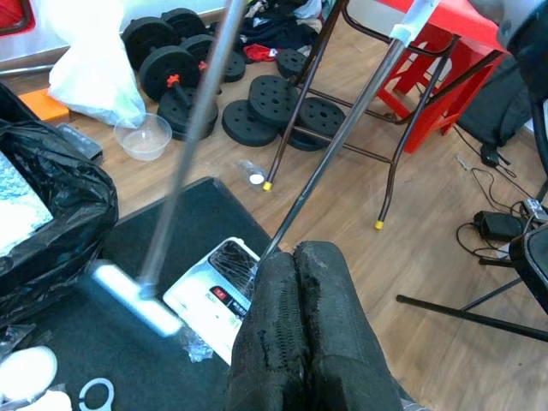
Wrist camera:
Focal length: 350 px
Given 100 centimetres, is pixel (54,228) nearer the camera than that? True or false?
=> true
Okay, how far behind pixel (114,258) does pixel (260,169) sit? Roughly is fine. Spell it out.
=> thirty centimetres
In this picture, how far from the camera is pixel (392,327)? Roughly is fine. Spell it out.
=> ninety-eight centimetres
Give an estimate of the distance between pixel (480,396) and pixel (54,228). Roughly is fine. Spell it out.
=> one hundred thirteen centimetres
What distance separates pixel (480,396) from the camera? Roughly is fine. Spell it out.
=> ninety-five centimetres
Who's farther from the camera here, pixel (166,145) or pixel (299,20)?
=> pixel (299,20)
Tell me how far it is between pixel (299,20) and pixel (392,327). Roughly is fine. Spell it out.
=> one hundred thirty-one centimetres
